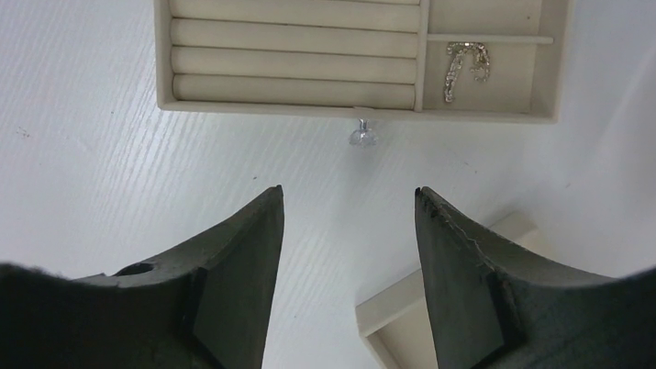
From the jaws, how far left or right is the ridged beige tray at [312, 16]? Use cm. Answer in JSON. Positive means right. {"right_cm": -2.1}
From the jaws, how far left or right is the jewelry at [458, 48]? Use cm. Answer in JSON. Positive means right. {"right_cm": 6.7}
fingertips to the jewelry at [458, 48], forward component along the tool axis only? Use cm. Answer in JSON. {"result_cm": 12.1}
